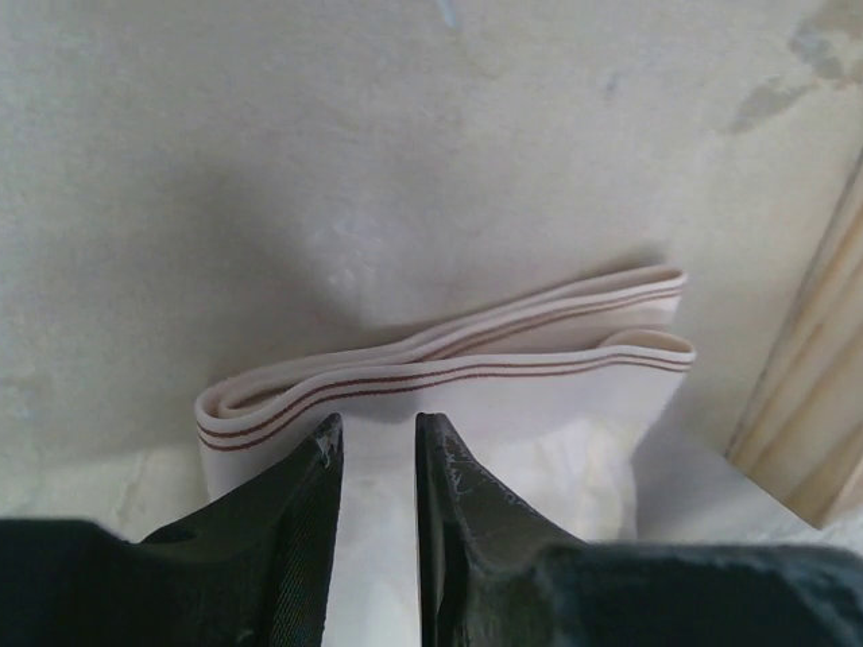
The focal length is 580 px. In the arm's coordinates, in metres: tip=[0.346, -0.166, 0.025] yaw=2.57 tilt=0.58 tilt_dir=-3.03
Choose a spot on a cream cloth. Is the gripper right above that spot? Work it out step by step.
Cream cloth: at (553, 371)
Spot straight below the gripper: (368, 397)
Offset right in the image ~ 0.063 m
Offset up in the image ~ -0.008 m (as if seen from straight overhead; perspective puts the point's pixel above the landing spot)
Image right, in the arm's axes = (cos(yaw), sin(yaw)) = (cos(2.57), sin(2.57)) = (-0.841, 0.541)
Image up, in the arm's axes = (-sin(yaw), cos(yaw)) = (-0.541, -0.841)
Move = offset right * image right + offset up * image up = 0.063 * (-0.841, 0.541) + (-0.008) * (-0.541, -0.841) = (-0.049, 0.041) m
Target = tip + move = (0.346, -0.166) + (-0.049, 0.041) = (0.297, -0.125) m
Length of the move = sqrt((-0.049)**2 + 0.041**2) = 0.064 m
Lined up (within 0.02 m)? 0.064 >= 0.02, so no
